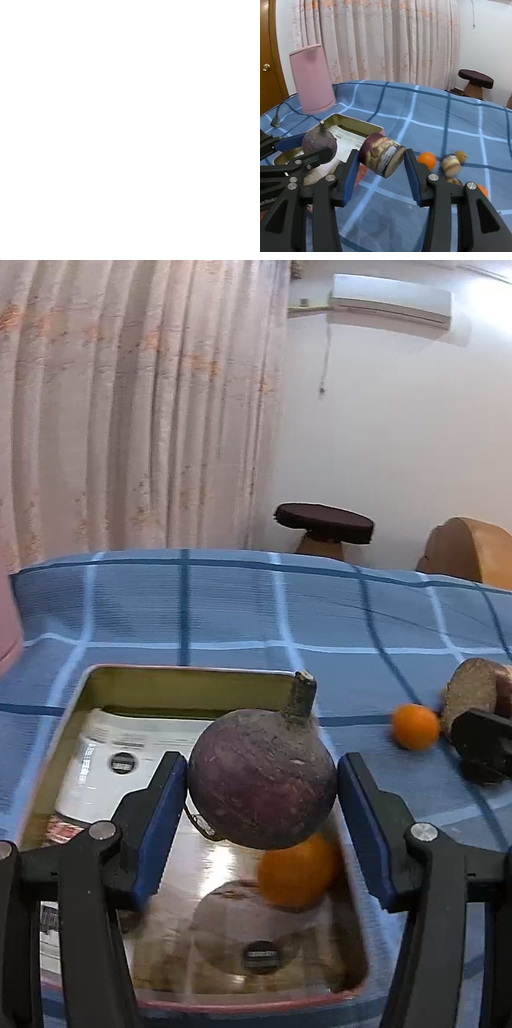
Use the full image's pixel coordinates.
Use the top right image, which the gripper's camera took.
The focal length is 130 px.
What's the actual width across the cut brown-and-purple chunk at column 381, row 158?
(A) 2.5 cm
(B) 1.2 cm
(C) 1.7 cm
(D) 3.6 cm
D
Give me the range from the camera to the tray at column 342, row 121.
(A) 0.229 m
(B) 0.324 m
B
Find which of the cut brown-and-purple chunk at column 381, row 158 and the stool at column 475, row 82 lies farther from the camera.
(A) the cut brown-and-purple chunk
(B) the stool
B
